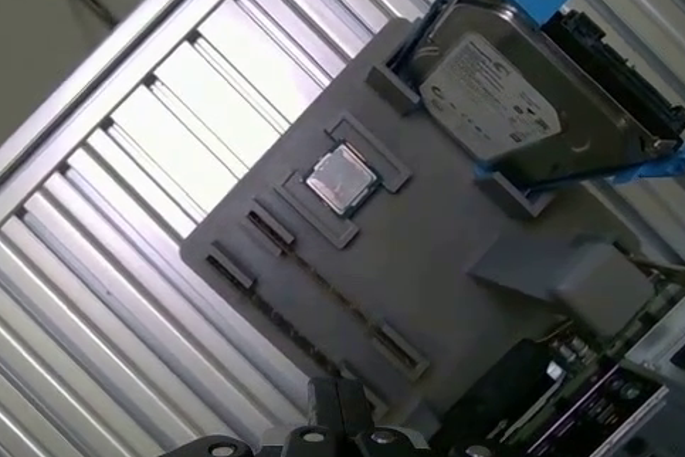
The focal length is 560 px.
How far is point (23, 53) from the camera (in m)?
1.12
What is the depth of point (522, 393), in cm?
28.0
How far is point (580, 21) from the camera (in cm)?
20.4
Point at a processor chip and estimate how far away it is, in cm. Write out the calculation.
Location: (341, 178)
Edge pixels: (321, 158), (363, 200)
Apparent span = √((363 - 321)² + (200 - 158)²) = 59 px
Physical span ≈ 3.5 cm
Distance from the camera = focal length × physical span / apparent span = 560 × 3.5 / 59 = 33.2 cm
